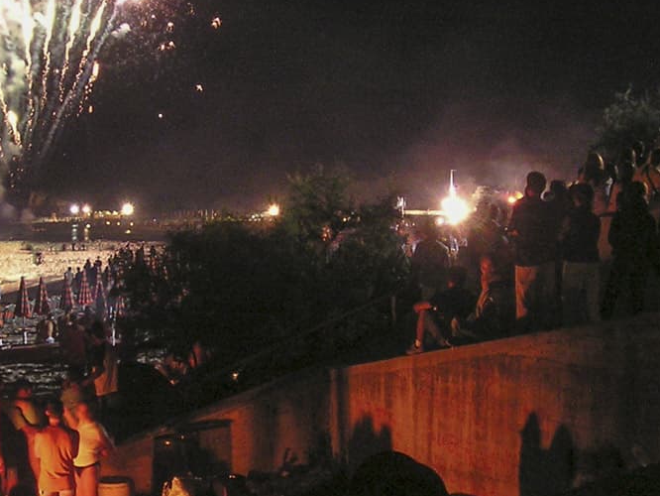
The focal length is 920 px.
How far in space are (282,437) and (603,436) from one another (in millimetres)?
5106

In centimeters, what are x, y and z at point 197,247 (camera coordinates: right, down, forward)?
(-243, 0, 1661)

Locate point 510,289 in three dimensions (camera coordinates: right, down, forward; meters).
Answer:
(2.11, 0.49, 11.15)

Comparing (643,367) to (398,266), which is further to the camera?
(398,266)

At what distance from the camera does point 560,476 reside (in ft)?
26.0

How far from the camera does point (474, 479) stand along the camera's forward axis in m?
8.91

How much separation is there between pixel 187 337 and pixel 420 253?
16.0 feet

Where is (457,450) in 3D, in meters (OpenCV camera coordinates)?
(1.22, 1.98, 9.13)

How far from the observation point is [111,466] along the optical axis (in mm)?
11102

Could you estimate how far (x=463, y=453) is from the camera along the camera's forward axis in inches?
356

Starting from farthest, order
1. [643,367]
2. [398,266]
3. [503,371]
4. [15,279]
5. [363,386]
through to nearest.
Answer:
[15,279]
[398,266]
[363,386]
[503,371]
[643,367]

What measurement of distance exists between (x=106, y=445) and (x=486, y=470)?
3728 millimetres

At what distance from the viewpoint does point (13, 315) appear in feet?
101

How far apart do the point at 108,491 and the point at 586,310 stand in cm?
546

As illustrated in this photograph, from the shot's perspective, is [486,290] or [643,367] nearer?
[643,367]

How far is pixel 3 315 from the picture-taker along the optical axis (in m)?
26.5

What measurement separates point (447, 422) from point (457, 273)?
3253 millimetres

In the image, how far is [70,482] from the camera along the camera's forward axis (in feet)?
29.0

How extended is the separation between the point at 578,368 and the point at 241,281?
9271 millimetres

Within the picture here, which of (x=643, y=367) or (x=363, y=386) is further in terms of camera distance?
(x=363, y=386)

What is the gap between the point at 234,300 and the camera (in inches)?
642

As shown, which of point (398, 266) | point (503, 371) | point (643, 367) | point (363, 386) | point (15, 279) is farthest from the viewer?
point (15, 279)

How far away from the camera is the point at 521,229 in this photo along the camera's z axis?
9939 millimetres
